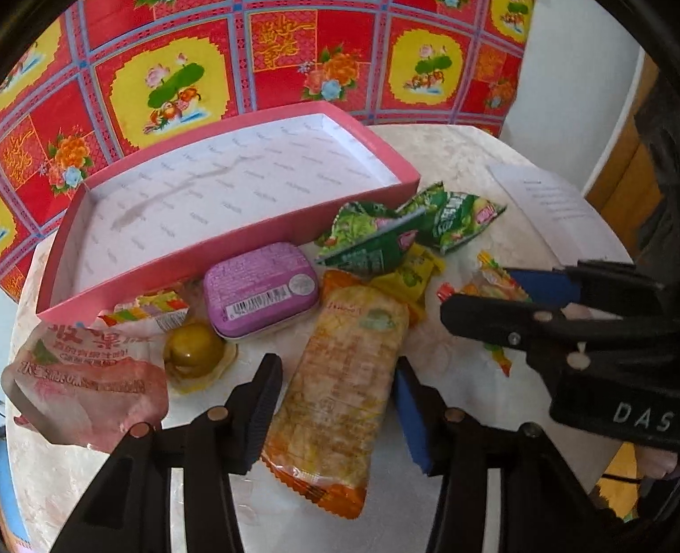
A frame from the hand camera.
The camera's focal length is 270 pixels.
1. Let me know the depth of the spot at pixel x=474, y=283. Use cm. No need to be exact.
12 centimetres.
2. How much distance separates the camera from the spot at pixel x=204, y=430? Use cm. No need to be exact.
6 centimetres.
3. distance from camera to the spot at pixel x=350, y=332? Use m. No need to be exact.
0.11 metres.
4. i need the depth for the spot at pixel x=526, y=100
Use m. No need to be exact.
0.33 metres.
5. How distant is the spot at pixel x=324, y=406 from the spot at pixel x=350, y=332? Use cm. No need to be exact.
3 centimetres.
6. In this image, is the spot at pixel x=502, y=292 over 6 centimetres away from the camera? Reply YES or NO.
YES.
